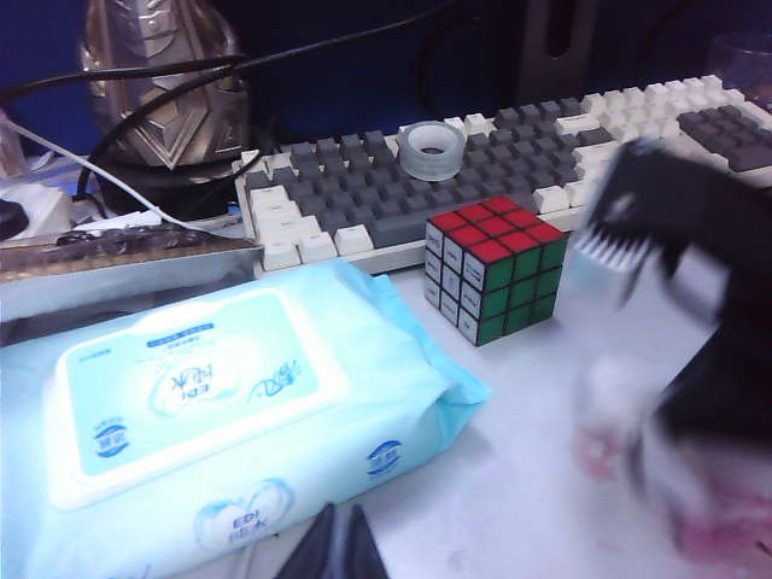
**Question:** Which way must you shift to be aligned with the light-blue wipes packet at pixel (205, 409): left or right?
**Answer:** It's left for the light-blue wipes packet at pixel (205, 409).

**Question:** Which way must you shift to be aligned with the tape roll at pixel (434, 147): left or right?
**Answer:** It's right for the tape roll at pixel (434, 147).

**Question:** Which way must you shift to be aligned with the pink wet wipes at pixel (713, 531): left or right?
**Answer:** It's right for the pink wet wipes at pixel (713, 531).

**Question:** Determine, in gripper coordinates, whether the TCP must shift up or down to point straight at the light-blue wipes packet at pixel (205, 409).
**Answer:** For pointing at the light-blue wipes packet at pixel (205, 409), the required vertical shift in the gripper's own frame is down.

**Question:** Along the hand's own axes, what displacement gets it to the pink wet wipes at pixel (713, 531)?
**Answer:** In the end effector's own frame, reaching the pink wet wipes at pixel (713, 531) takes a move of 13.5 cm right, 11.2 cm down and 8.2 cm forward.

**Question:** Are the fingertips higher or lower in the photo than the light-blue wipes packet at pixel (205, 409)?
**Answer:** The fingertips are lower in the photo.

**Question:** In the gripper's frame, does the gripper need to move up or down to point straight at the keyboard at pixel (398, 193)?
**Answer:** To aim directly at the keyboard at pixel (398, 193), the end effector must shift, in its own frame, down.

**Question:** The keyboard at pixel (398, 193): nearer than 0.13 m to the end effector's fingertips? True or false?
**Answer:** false

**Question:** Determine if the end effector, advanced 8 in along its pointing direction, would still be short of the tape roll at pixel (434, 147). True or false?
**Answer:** true

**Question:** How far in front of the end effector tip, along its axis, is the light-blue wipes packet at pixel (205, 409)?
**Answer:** I'd say 9.4 cm.

